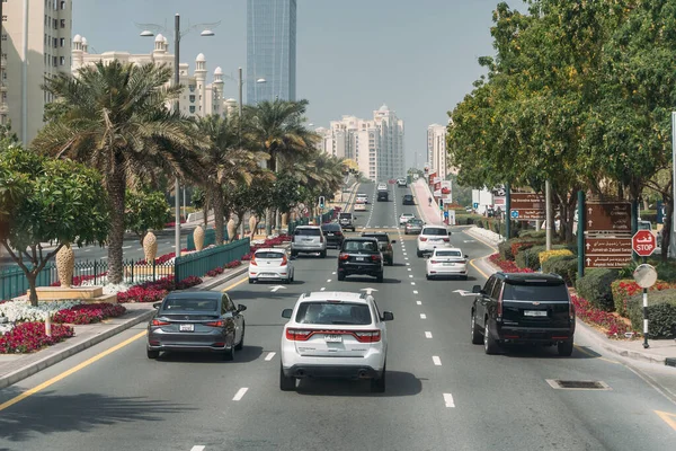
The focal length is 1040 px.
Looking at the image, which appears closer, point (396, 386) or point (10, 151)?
point (396, 386)

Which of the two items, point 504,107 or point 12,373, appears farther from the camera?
point 504,107

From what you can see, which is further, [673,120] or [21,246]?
[21,246]

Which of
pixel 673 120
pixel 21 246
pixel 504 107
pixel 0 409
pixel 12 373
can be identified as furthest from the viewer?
pixel 504 107

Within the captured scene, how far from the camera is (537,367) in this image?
20.5m

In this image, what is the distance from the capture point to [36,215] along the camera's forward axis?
85.3 feet

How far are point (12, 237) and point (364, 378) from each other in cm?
1312

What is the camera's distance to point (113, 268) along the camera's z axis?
115ft

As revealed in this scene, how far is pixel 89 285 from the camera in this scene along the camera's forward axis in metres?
35.0

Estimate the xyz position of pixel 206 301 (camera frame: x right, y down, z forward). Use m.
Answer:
(-2.63, 1.53, 20.83)

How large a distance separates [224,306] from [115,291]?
13.7 meters

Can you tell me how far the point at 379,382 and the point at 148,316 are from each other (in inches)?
533

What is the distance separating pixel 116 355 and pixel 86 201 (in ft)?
22.9

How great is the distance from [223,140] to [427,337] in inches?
1366

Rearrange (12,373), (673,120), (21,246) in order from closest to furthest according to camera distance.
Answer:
(12,373), (673,120), (21,246)

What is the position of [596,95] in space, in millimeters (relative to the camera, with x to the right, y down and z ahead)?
(8045, -4049, 32312)

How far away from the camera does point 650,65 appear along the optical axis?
27469mm

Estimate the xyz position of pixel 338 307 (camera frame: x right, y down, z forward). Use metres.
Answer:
(0.01, 1.35, 17.12)

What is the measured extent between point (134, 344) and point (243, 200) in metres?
46.9

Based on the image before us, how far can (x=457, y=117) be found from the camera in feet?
171

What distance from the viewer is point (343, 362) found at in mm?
16359

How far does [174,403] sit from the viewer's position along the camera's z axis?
15688 millimetres

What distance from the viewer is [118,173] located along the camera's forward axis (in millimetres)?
34969
